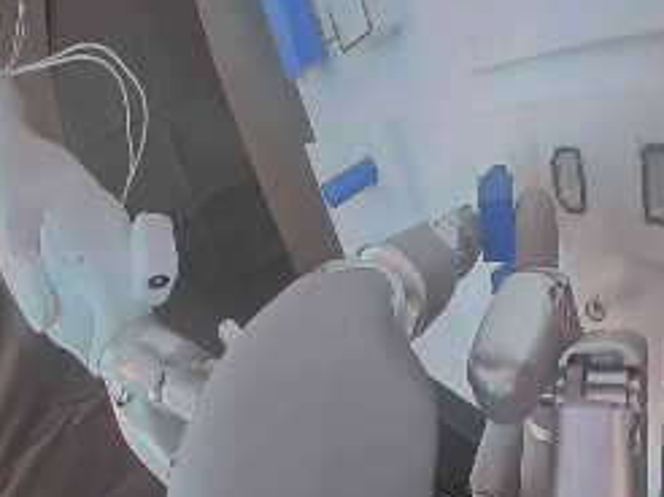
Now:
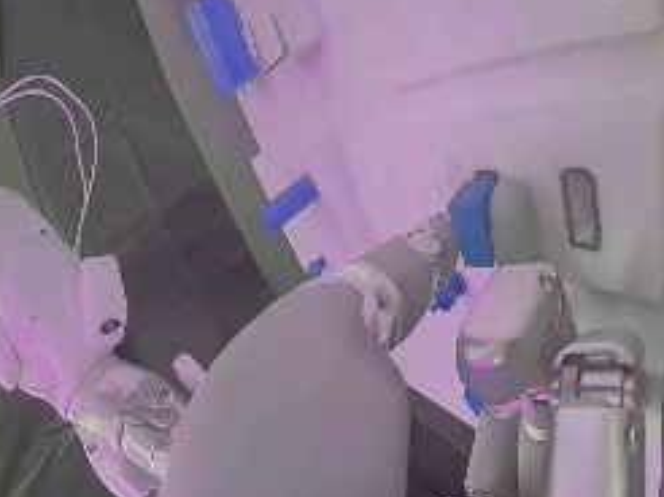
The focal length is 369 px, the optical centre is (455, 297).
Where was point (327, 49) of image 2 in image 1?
[409, 33]
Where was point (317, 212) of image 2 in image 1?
[374, 193]
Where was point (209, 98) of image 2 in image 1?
[262, 87]
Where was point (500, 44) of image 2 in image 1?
[594, 30]
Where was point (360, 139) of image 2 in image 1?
[433, 122]
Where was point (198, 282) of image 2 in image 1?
[228, 276]
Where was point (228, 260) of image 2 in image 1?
[259, 259]
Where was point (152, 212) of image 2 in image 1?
[188, 201]
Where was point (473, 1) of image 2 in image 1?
out of view
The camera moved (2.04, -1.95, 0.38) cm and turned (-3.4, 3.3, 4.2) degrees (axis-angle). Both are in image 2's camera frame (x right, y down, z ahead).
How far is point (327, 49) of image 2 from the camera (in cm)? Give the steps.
Match in image 1: (409, 33)
Lens distortion: too large to triangulate
Depth by eye: about 15.8 cm
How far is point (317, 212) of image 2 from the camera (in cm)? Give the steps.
Match in image 1: (374, 193)
Lens distortion: too large to triangulate
Depth by eye: about 24.9 cm
